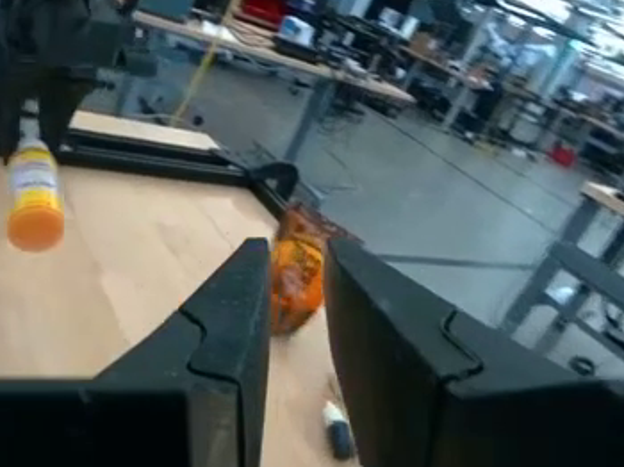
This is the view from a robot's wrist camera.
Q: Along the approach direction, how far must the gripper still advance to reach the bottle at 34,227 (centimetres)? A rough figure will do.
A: About 23 cm
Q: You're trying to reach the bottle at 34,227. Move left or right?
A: Left
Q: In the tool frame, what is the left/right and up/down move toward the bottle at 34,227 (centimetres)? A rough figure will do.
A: 14 cm left, then 11 cm down
